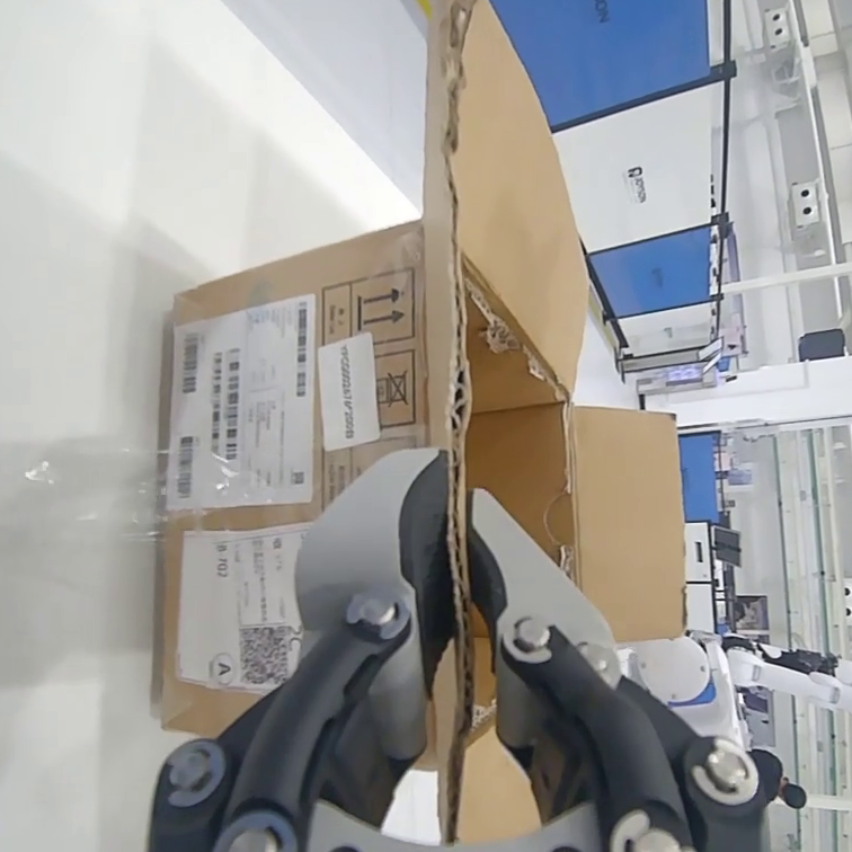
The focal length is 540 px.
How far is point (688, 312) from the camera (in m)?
4.677
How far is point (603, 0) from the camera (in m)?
2.115
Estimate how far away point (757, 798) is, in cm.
6.8
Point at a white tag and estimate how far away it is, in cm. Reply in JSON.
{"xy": [347, 364], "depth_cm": 24.1}
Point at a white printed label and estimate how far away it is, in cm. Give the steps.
Position in the image: (237, 579)
Edge pixels: (235, 689), (245, 531)
Size in the image = √((245 - 235)² + (689 - 531)²) = 158 px
Physical size ≈ 7.7 cm
Depth = focal length · physical size / size in the image = 540 · 7.7 / 158 = 26.3 cm
